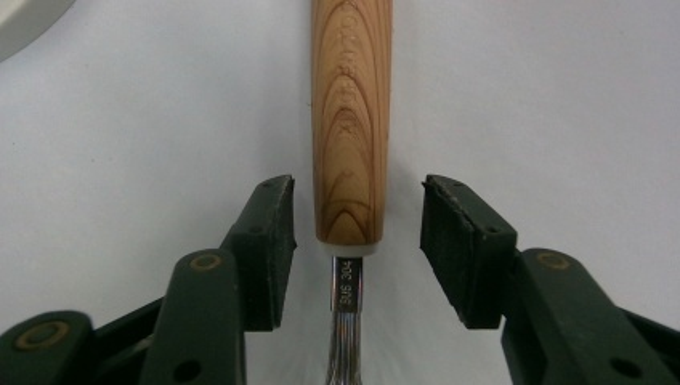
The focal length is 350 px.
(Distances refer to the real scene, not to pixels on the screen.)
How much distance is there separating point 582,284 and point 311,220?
0.083m

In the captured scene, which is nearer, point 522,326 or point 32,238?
point 522,326

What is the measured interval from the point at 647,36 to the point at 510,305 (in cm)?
10.5

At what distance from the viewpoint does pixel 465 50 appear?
0.112 meters

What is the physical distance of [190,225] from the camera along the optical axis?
0.409ft

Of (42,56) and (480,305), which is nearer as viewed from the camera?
(480,305)

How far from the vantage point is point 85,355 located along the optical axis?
51mm

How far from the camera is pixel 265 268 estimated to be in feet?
0.223

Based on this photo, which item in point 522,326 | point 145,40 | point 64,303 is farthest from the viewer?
point 64,303

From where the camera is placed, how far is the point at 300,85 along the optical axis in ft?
0.374

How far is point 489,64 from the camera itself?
11.2cm

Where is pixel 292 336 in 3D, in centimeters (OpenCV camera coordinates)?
(-1.8, 5.6, 13.4)

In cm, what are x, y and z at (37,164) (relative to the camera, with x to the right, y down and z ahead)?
(-10.5, -1.0, 12.0)

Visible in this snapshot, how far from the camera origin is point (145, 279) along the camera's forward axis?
129 mm

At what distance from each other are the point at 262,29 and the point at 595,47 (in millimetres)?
107

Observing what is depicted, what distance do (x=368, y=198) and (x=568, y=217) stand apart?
0.078 m

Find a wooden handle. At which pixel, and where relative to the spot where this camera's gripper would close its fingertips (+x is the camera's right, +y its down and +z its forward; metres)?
[352,121], offset (-0.005, -0.026, -0.017)

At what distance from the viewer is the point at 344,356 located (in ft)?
0.327
